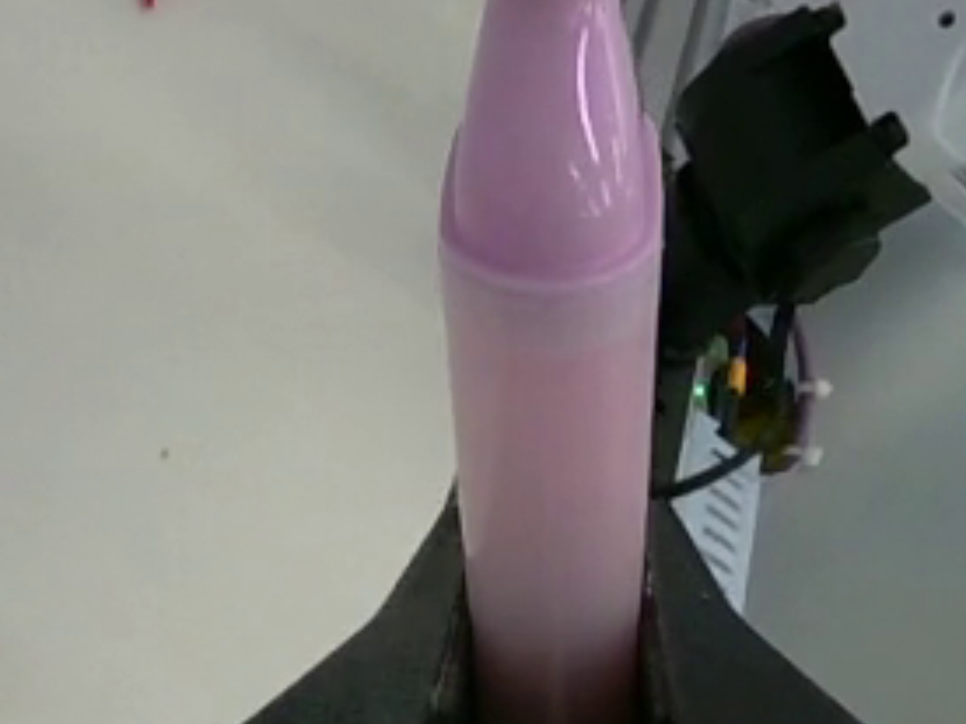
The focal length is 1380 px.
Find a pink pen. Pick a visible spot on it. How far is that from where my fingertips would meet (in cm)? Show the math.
Where the fingertips would meet: pixel (553, 534), depth ≈ 14.9 cm
Pink pen: pixel (554, 190), depth ≈ 8.3 cm
Ahead = object depth − fingertip depth = 8.3 − 14.9 = -6.6 cm
Right of the fingertips ≈ 0.1 cm
Down from the fingertips ≈ -2.9 cm
Straight-line distance = √(ahead² + right² + down²) = √((-6.6)² + 0.1² + (-2.9)²) = 7.2 cm
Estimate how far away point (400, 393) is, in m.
0.484
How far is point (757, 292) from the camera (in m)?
0.507
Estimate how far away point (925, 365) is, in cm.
72.4
